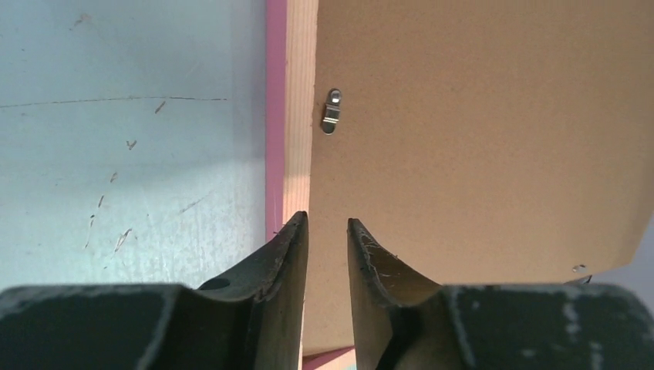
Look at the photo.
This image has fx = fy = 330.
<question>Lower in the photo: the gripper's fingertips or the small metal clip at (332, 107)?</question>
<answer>the gripper's fingertips</answer>
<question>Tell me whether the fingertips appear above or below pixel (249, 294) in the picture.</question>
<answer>above</answer>
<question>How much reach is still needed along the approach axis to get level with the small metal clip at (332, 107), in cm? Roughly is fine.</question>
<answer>approx. 7 cm</answer>
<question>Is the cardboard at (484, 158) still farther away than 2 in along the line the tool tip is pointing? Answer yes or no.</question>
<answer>yes</answer>
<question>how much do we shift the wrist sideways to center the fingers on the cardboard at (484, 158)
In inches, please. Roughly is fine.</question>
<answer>right: 5 in</answer>
